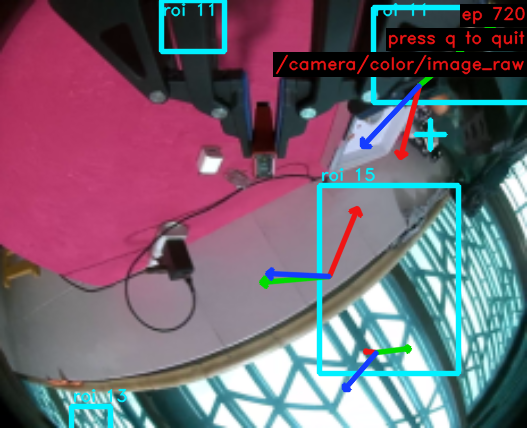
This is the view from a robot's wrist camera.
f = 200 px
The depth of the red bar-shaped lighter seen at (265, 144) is 10 centimetres.
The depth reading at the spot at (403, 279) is 48 centimetres.
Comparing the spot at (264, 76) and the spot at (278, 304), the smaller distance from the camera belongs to the spot at (264, 76).
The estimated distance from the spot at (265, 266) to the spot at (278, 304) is 9 centimetres.
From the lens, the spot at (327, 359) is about 50 centimetres away.
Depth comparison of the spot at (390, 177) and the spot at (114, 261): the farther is the spot at (390, 177).
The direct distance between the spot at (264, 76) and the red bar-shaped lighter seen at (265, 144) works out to 17 centimetres.
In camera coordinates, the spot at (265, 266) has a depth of 42 centimetres.
